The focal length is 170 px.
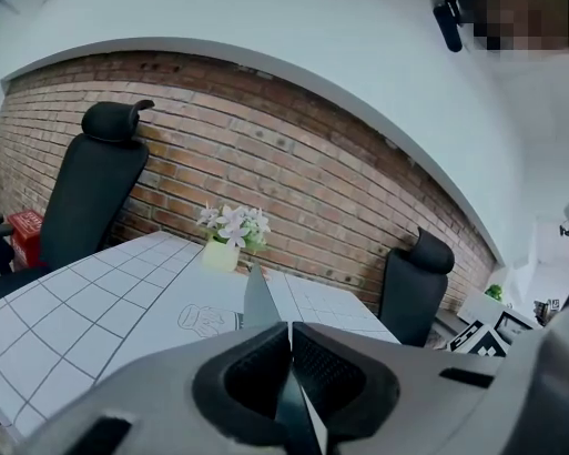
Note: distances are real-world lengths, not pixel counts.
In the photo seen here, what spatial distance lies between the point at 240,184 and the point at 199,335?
0.513 meters

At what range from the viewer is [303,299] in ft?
1.511

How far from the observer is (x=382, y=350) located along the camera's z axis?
5.6cm

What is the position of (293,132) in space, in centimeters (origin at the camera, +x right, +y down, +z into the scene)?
(3.3, -37.0, 60.8)

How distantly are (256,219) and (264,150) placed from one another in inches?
12.25

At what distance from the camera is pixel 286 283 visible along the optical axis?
53.0 cm

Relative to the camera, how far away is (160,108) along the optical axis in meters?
0.509

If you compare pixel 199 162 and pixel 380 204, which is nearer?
pixel 199 162

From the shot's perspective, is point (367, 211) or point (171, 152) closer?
point (171, 152)

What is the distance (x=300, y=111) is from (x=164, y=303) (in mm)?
744

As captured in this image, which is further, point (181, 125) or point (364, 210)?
point (364, 210)

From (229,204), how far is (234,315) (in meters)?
0.424

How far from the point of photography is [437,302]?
0.692m

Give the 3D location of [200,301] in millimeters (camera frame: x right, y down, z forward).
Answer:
(-165, 141, 287)

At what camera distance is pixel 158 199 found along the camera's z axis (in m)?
0.560

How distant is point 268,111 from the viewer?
1.909 feet

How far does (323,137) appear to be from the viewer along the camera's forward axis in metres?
0.626
